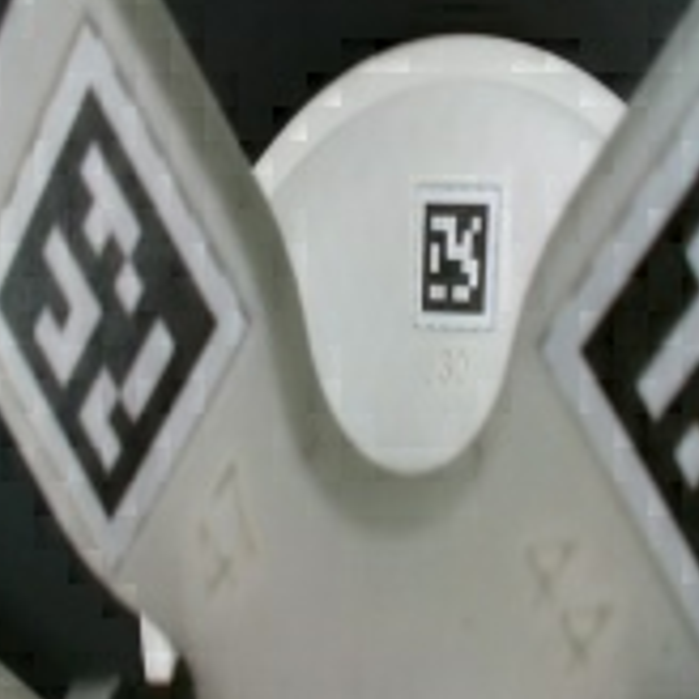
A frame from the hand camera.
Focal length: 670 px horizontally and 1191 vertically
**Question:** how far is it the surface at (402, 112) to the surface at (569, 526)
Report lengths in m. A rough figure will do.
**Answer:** approximately 0.15 m

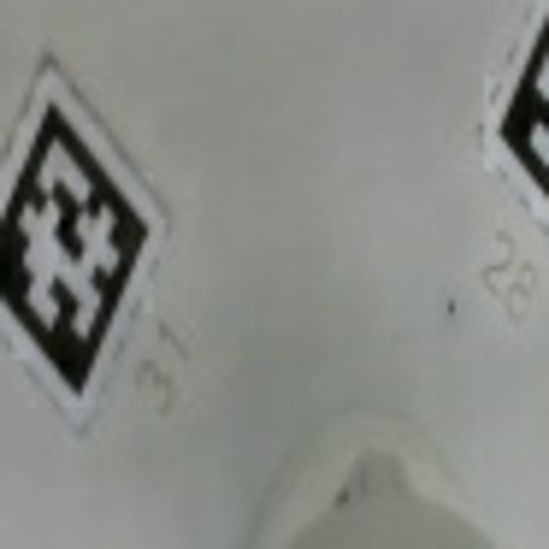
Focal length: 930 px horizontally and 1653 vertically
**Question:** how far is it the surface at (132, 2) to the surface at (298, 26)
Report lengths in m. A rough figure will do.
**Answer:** approximately 0.03 m

